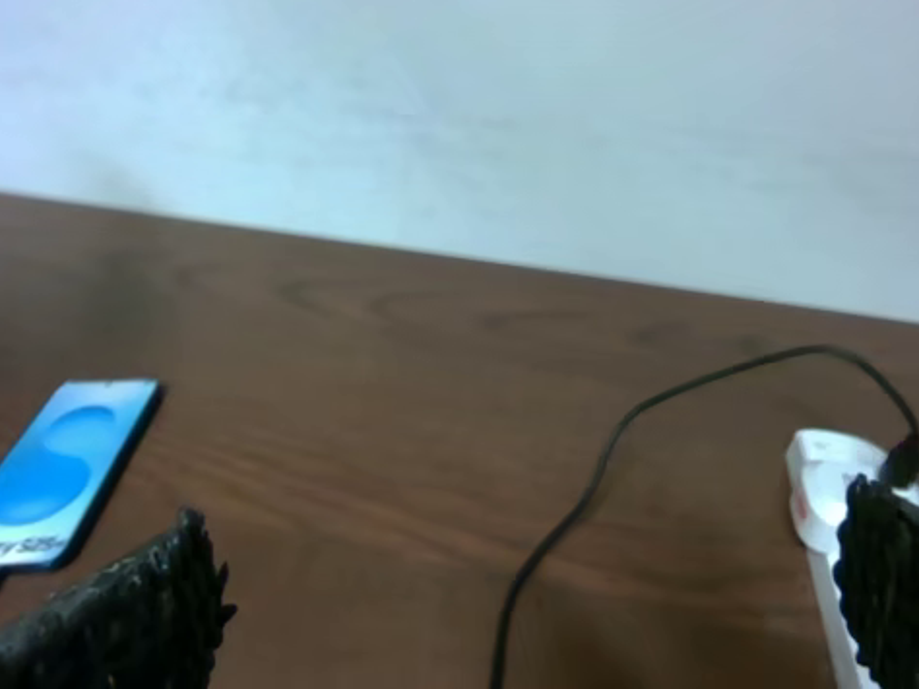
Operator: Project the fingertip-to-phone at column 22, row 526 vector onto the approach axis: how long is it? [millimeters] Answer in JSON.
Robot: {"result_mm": 209}
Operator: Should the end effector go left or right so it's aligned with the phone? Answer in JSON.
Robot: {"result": "left"}
